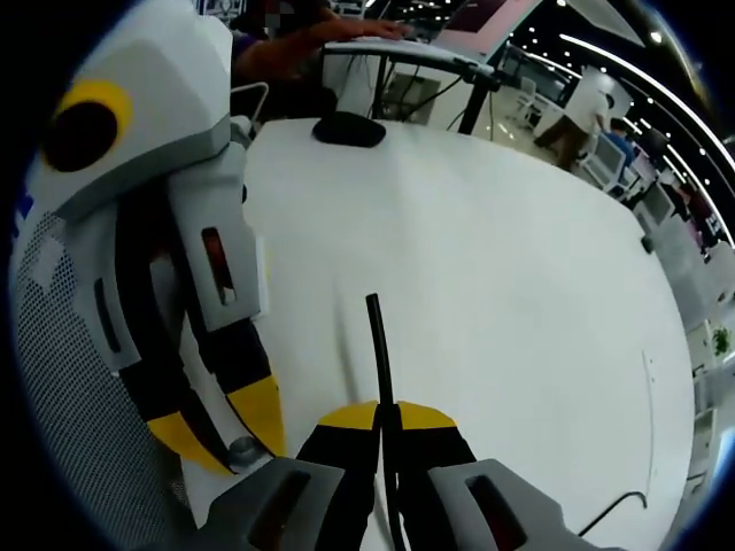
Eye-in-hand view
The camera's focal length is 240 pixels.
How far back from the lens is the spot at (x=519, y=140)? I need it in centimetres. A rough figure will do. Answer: 240 cm
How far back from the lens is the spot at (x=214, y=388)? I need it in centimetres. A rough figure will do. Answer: 13 cm
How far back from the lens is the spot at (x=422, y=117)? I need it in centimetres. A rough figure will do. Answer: 148 cm
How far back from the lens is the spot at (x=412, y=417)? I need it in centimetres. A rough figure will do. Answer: 9 cm
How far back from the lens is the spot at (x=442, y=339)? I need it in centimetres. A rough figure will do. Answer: 18 cm
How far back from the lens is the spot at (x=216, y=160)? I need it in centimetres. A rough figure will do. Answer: 6 cm
